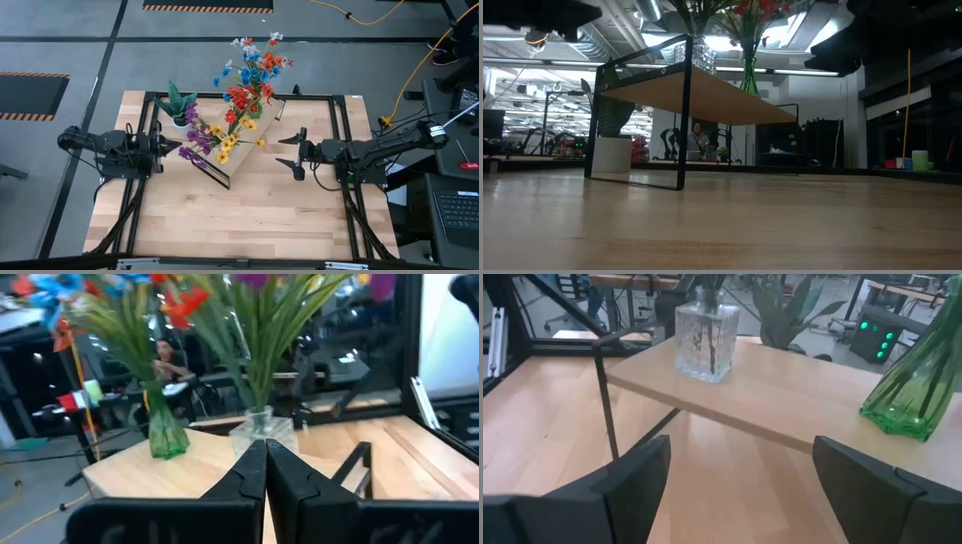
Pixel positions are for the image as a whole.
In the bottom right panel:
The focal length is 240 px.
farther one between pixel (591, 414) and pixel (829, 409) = pixel (591, 414)
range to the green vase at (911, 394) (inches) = 8
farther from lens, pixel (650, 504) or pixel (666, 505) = pixel (666, 505)
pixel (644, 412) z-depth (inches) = 18
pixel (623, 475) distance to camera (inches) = 3
